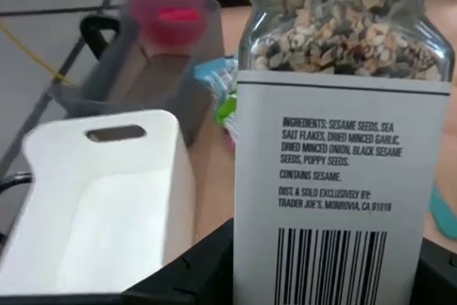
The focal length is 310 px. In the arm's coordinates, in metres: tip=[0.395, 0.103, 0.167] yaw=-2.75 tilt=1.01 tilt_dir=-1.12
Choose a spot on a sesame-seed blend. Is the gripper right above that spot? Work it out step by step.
Sesame-seed blend: pixel (342, 170)
Spot straight below the gripper: (302, 226)
Offset right in the picture ≈ 0.009 m
Offset up in the picture ≈ -0.012 m (measured parallel to the ground, though from here the point appears above the landing spot)
Picture right, in the arm's axes = (cos(yaw), sin(yaw)) = (cos(-2.75), sin(-2.75)) = (-0.924, -0.382)
Picture up, in the arm's axes = (-sin(yaw), cos(yaw)) = (0.382, -0.924)
Move = offset right × picture right + offset up × picture up = 0.009 × (-0.924, -0.382) + (-0.012) × (0.382, -0.924) = (-0.013, 0.008) m
Goal = tip + move = (0.395, 0.103) + (-0.013, 0.008) = (0.382, 0.111) m
Length of the move = √((-0.013)² + 0.008²) = 0.015 m
Lined up (within 0.02 m)? 0.015 < 0.02, so yes
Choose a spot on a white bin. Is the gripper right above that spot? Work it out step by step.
White bin: pixel (102, 222)
Spot straight below the gripper: (302, 226)
Offset right in the picture ≈ -0.198 m
Offset up in the picture ≈ 0.095 m
Picture right, in the arm's axes = (cos(yaw), sin(yaw)) = (cos(-2.75), sin(-2.75)) = (-0.924, -0.382)
Picture up, in the arm's axes = (-sin(yaw), cos(yaw)) = (0.382, -0.924)
Move = offset right × picture right + offset up × picture up = -0.198 × (-0.924, -0.382) + 0.095 × (0.382, -0.924) = (0.219, -0.012) m
Goal = tip + move = (0.395, 0.103) + (0.219, -0.012) = (0.614, 0.091) m
Length of the move = √(0.219² + (-0.012)²) = 0.219 m
Lined up (within 0.02 m)? 0.219 ≥ 0.02, so no
